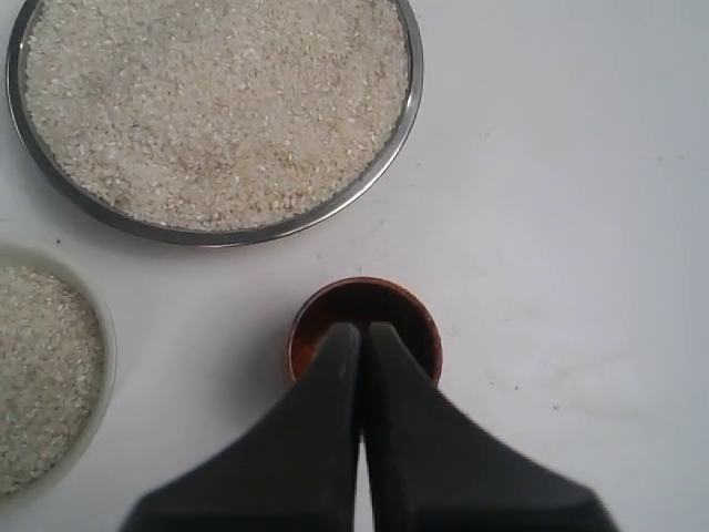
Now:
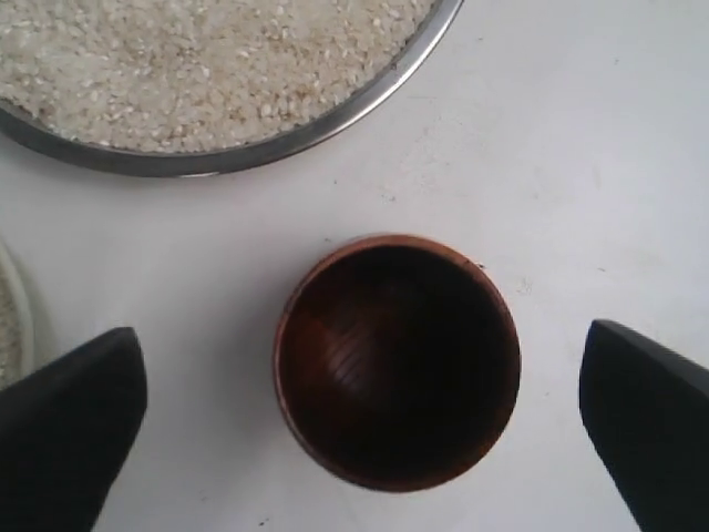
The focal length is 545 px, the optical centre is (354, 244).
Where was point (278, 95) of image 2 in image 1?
[284, 195]
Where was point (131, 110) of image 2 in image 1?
[181, 202]
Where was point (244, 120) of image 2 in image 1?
[260, 210]
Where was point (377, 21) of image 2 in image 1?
[349, 151]
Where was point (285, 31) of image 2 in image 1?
[290, 155]
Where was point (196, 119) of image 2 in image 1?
[228, 209]
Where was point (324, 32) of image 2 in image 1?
[315, 156]
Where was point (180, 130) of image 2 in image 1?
[216, 216]
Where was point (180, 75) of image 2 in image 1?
[218, 181]
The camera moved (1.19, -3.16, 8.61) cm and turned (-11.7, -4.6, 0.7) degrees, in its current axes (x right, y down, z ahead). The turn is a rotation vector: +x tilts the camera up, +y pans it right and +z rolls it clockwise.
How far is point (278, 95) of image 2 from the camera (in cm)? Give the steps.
Match in image 1: (284, 195)
Lens distortion: small
Corrected for the turn = (284, 195) rotated by (11.7, 4.6, -0.7) degrees = (325, 80)
Disparity in x = 325 − 278 = 47 px
Pixels from centre = 325 − 354 = -29 px
Depth = (focal length × move right − pixels from centre × move ahead) ÷ disparity = (545 × 1.19 − (-29) × 8.61) ÷ 47 = (648.55 − (-249.69)) ÷ 47 = 898.24 ÷ 47 = 19.1 cm
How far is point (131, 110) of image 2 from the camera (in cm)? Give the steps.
Match in image 1: (181, 202)
Lens distortion: small
Corrected for the turn = (181, 202) rotated by (11.7, 4.6, -0.7) degrees = (222, 91)
Disparity in x = 222 − 131 = 91 px
Pixels from centre = 222 − 354 = -132 px
Depth = (focal length × move right − pixels from centre × move ahead) ÷ disparity = (545 × 1.19 − (-132) × 8.61) ÷ 91 = (648.55 − (-1136.52)) ÷ 91 = 1785.07 ÷ 91 = 19.6 cm
